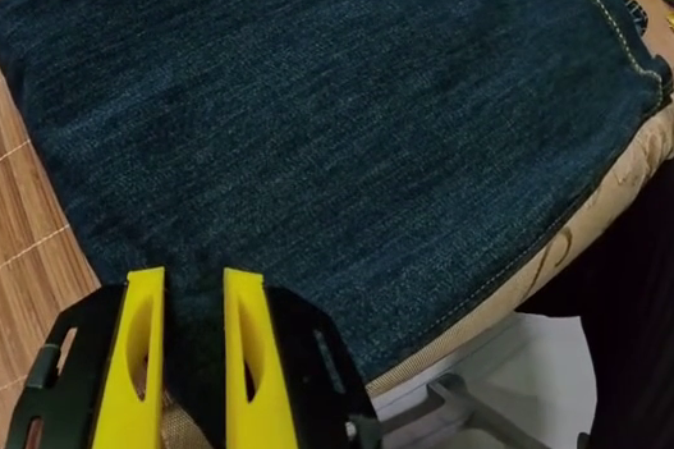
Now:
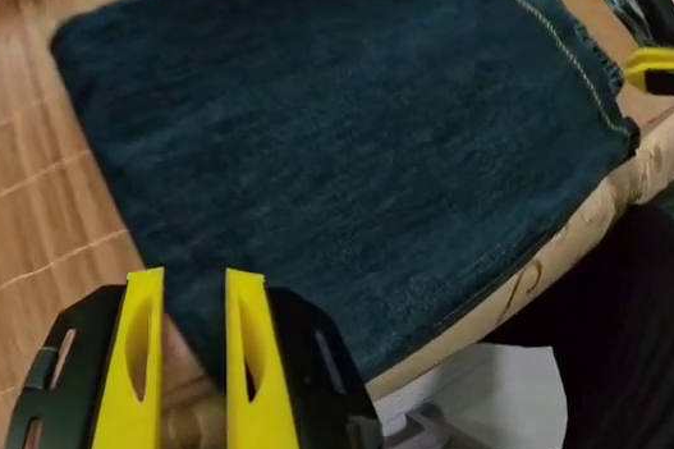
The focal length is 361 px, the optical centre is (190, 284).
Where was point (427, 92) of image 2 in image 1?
[423, 33]
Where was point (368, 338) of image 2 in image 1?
[352, 344]
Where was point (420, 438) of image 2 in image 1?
[440, 412]
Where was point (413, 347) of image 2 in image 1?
[412, 350]
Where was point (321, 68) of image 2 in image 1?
[291, 13]
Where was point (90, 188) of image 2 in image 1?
[33, 181]
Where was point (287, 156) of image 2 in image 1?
[249, 121]
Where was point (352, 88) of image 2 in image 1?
[329, 33]
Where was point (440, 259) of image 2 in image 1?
[446, 237]
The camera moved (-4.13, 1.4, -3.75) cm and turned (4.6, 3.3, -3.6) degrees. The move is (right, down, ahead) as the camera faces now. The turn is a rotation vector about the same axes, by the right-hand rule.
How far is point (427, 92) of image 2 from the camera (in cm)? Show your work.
Match in image 1: (423, 33)
Lens distortion: too large to triangulate
Estimated depth ≈ 24.6 cm
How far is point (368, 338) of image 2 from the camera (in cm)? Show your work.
Match in image 1: (352, 344)
Lens distortion: too large to triangulate
Estimated depth ≈ 20.2 cm
